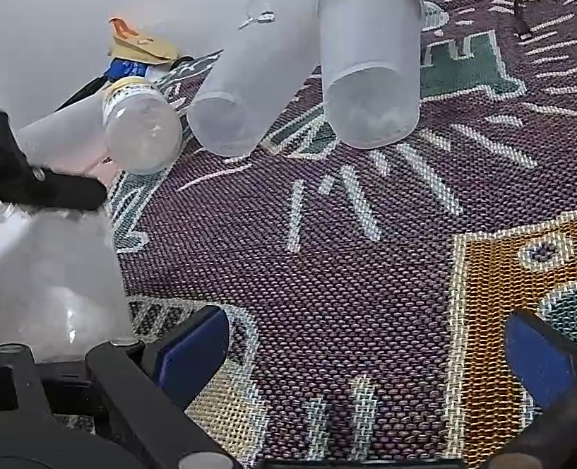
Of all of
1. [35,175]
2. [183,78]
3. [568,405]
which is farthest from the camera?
[183,78]

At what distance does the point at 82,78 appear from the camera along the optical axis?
2.17 metres

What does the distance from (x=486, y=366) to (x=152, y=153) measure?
0.30 meters

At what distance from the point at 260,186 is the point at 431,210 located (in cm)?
11.8

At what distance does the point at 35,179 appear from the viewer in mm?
199

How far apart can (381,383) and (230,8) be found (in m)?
1.87

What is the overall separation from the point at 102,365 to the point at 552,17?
0.39 metres

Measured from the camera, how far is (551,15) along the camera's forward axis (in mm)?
346

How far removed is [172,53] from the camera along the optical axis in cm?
188.7

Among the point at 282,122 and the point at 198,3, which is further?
the point at 198,3

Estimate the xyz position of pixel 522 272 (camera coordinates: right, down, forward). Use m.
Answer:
(0.083, 0.015, 0.175)

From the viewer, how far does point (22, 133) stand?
1.463ft

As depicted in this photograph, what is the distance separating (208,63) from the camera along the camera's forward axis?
2.106 feet

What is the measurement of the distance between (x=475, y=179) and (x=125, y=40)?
1.97 meters

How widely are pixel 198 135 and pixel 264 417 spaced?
0.758 ft

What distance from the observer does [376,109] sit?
10.63 inches

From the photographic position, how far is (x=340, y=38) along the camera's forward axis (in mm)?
302

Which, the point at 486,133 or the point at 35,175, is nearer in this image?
the point at 35,175

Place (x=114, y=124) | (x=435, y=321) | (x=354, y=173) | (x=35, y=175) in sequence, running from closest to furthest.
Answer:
(x=435, y=321)
(x=35, y=175)
(x=354, y=173)
(x=114, y=124)

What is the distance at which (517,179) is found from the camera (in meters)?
0.21

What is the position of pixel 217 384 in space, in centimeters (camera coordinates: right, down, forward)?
(-2.8, 5.8, 19.9)

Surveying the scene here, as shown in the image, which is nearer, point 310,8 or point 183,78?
point 310,8

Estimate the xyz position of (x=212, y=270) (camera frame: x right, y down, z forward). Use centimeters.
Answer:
(-3.9, 1.8, 26.4)
